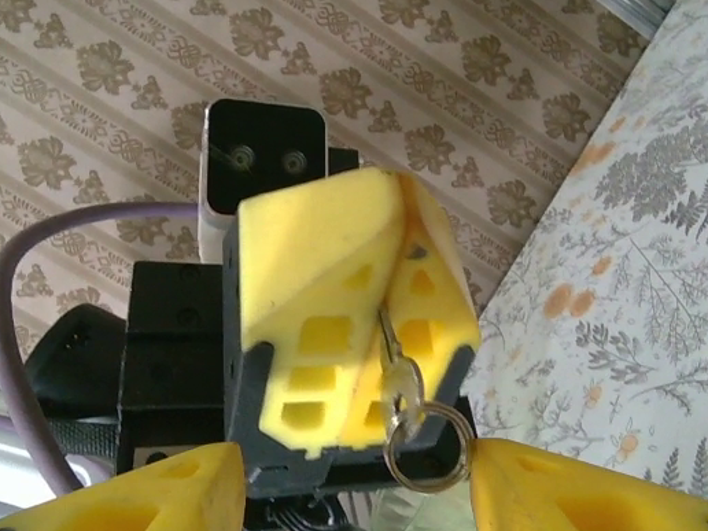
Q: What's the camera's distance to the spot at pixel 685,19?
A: Maybe 23.8 in.
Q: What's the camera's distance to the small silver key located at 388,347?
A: Maybe 4.0 in.
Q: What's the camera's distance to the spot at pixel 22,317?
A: Maybe 27.1 in.
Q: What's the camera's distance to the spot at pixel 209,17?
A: Maybe 26.8 in.
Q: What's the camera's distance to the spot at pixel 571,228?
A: Maybe 22.7 in.
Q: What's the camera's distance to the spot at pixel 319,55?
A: Maybe 27.5 in.
